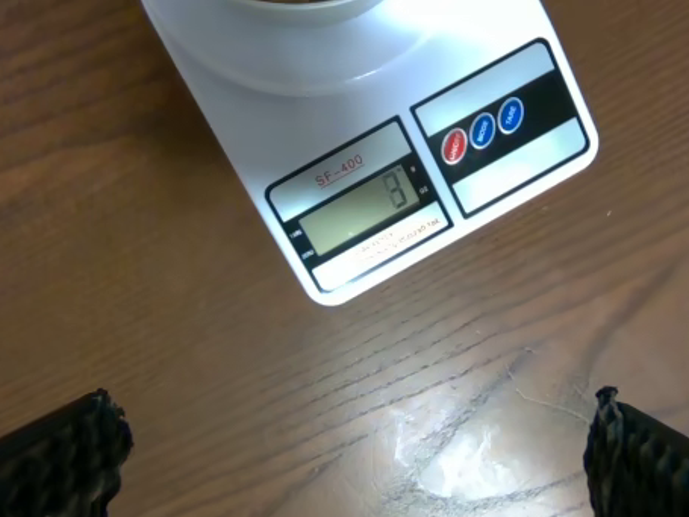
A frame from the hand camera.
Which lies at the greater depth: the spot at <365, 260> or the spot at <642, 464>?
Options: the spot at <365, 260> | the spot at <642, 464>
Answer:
the spot at <365, 260>
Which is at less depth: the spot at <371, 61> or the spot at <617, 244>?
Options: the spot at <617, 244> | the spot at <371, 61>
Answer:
the spot at <371, 61>
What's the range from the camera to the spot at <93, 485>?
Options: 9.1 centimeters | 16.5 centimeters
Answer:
9.1 centimeters
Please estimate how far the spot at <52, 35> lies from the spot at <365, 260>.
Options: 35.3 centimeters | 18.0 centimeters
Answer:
18.0 centimeters
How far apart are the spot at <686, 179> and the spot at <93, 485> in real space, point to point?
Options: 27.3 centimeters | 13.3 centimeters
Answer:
27.3 centimeters
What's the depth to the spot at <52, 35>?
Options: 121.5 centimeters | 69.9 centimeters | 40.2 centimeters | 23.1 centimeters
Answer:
23.1 centimeters
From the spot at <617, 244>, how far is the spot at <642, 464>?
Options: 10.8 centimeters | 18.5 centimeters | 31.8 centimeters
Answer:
18.5 centimeters
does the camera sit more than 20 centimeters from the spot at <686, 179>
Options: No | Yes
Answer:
Yes
